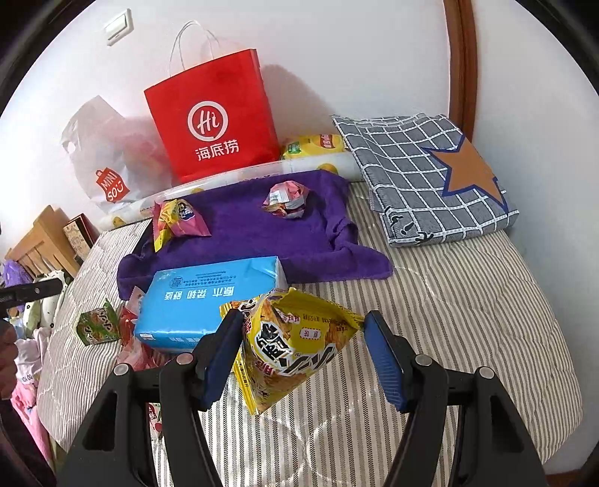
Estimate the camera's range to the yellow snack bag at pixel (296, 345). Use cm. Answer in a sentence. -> The range from the camera to the yellow snack bag at pixel (296, 345) is 8.7 centimetres.
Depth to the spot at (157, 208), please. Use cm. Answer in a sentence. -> The spot at (157, 208) is at a depth of 34.1 centimetres.
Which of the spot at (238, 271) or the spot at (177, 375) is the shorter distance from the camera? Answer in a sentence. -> The spot at (238, 271) and the spot at (177, 375) differ in depth, and the closer of them is the spot at (177, 375).
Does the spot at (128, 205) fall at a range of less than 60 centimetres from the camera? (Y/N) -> Y
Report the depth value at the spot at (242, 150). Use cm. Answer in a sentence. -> In camera coordinates, the spot at (242, 150) has a depth of 40.3 centimetres.
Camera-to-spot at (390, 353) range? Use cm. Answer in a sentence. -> The distance from the camera to the spot at (390, 353) is 7.7 centimetres.
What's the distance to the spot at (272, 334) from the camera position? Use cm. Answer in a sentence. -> The depth of the spot at (272, 334) is 8.8 centimetres.
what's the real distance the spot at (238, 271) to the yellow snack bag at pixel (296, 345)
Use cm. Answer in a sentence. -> The 3D distance between the spot at (238, 271) and the yellow snack bag at pixel (296, 345) comes to 13.9 centimetres.
